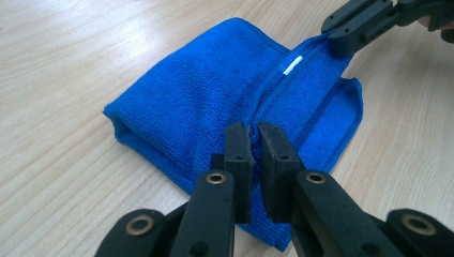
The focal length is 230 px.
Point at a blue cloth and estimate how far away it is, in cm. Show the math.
Pixel: (217, 85)
Edges: (112, 121), (357, 83)
Size in pixels = √((357 - 112)² + (121 - 83)²) = 248 px
Real size ≈ 18.0 cm
Distance from the camera = focal length · real size / size in pixels = 230 · 18.0 / 248 = 16.7 cm
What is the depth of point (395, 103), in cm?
20.1
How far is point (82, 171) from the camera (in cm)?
14.7
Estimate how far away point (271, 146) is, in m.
0.08
